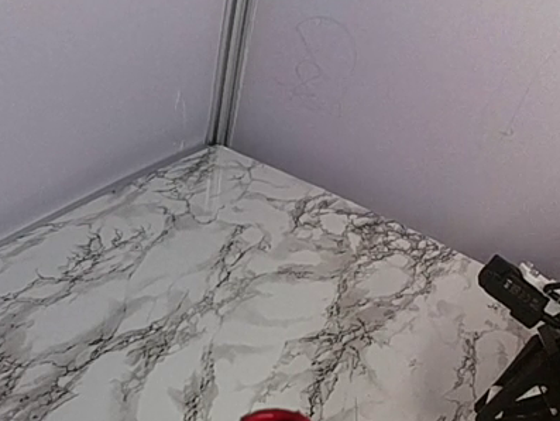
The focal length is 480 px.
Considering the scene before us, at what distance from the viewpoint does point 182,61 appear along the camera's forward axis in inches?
27.40

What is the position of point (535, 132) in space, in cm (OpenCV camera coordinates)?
(35.0, -11.5, 58.9)

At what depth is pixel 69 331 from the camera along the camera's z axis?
1.318ft

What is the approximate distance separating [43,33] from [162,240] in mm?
280

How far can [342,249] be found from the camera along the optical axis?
59.7 centimetres

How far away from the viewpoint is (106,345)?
39.7 centimetres

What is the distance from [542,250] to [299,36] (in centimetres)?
49.2

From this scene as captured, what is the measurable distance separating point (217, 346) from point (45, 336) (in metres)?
0.162

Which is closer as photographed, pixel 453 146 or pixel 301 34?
pixel 453 146

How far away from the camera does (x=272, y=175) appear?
0.735 meters

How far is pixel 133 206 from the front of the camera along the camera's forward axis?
594mm

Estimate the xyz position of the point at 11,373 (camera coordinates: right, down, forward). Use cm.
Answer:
(-23.0, 13.4, 34.6)

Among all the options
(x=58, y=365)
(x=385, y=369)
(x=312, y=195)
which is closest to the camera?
(x=58, y=365)

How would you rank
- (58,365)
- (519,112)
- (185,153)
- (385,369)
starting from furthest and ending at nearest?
(185,153), (519,112), (385,369), (58,365)

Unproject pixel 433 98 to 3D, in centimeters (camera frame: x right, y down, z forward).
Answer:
(21.9, -16.3, 64.8)

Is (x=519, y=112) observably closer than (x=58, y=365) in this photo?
No

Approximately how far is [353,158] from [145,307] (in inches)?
16.82

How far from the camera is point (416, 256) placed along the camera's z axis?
24.17 inches

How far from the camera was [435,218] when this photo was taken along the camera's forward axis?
0.713 m

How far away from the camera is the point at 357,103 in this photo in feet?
2.333

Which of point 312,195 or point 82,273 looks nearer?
point 82,273

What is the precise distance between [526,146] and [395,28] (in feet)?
0.806

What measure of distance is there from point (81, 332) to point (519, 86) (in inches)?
23.88
